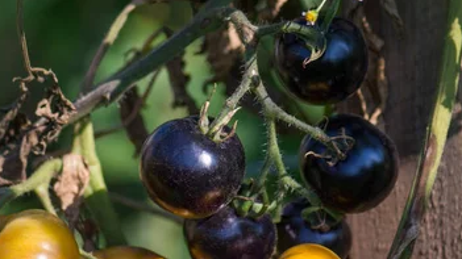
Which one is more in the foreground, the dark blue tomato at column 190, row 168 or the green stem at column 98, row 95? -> dark blue tomato
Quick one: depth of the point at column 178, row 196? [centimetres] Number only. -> 59.4
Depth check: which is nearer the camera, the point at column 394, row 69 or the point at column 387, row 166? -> point at column 387, row 166
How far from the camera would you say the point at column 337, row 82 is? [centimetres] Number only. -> 62.8
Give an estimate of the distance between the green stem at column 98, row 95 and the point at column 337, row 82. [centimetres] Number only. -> 13.5
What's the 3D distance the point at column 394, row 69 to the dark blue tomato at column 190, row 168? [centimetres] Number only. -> 17.6
